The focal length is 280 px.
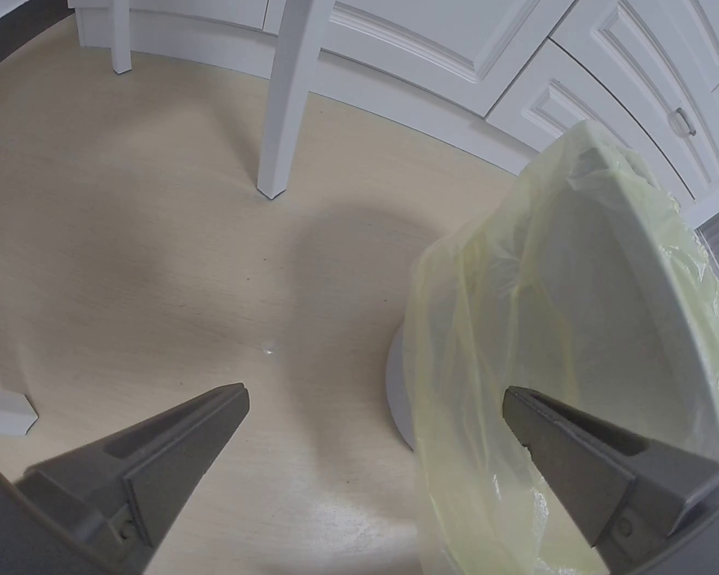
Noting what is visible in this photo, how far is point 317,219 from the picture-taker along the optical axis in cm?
31.7

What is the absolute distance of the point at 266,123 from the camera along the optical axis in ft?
0.73

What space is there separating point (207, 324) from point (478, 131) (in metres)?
0.54

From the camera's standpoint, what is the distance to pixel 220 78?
35.8 centimetres

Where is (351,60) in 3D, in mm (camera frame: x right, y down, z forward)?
(-17, -353, 359)

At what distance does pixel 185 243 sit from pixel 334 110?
0.33m

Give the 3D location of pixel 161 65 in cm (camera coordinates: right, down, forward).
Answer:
(-34.3, -35.8, 32.7)

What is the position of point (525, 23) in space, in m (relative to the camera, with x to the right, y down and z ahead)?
(0.240, -0.375, 0.259)

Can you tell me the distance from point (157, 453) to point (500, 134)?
60.8 cm

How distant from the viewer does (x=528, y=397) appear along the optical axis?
81 mm

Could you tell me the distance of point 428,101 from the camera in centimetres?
41.6

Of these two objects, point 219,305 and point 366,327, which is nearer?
point 219,305

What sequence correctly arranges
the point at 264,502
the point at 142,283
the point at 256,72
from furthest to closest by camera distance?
the point at 256,72, the point at 142,283, the point at 264,502

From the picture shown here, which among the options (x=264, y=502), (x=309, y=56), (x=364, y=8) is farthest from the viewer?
(x=364, y=8)

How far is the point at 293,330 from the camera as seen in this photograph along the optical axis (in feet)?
0.85

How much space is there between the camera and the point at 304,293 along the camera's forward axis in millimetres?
276

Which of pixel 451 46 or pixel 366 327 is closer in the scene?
pixel 366 327

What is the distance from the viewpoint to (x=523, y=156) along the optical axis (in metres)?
0.49

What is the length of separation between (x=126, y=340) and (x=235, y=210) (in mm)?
167

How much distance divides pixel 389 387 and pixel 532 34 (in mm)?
517

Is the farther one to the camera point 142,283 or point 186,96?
point 186,96

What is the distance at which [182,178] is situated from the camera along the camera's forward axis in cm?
27.4

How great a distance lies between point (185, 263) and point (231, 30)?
1.240ft
